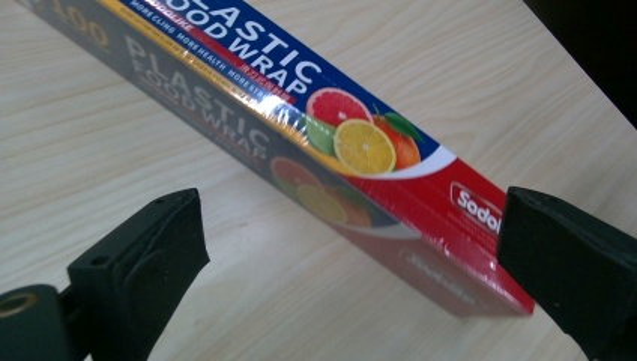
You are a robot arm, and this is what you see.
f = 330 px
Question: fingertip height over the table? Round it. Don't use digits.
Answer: Seven centimetres

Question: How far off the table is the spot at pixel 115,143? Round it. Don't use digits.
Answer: Zero centimetres

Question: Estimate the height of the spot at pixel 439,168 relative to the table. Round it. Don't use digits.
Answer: Five centimetres

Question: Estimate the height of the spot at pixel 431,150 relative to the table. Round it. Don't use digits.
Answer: Five centimetres

